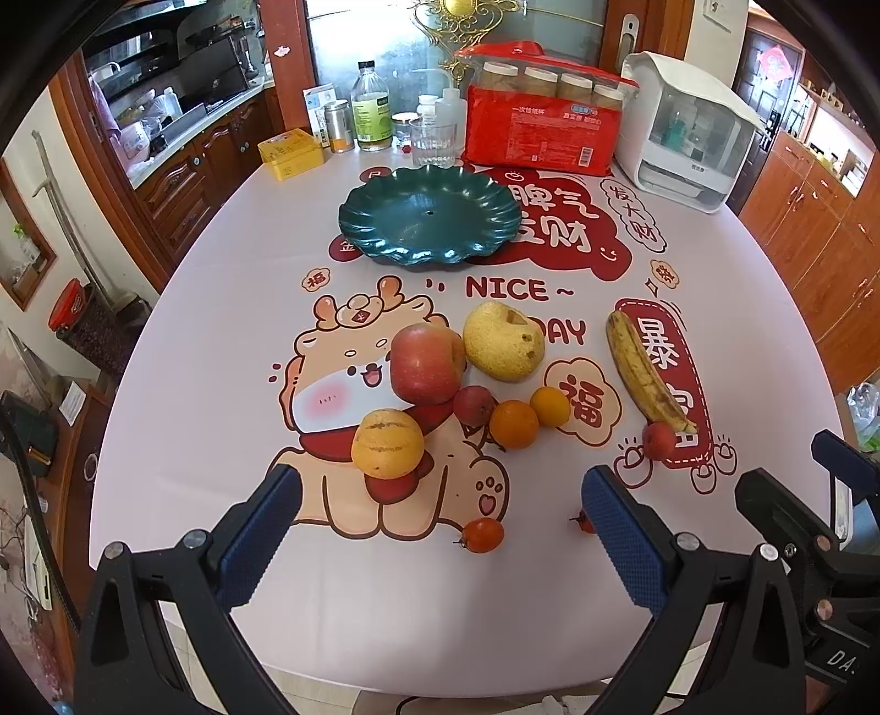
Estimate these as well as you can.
Coming at the yellow melon-like fruit seen at (502, 341) from the side opposite the banana: is that the right or left in the camera image? Return JSON.
Answer: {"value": "left"}
Going to the banana after the yellow melon-like fruit seen at (502, 341), would the gripper head left or right? Return JSON.
Answer: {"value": "right"}
To keep the part of the white container seen at (692, 175) in view, which half of the photo should you cover, the right or left? Return JSON.
Answer: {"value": "left"}
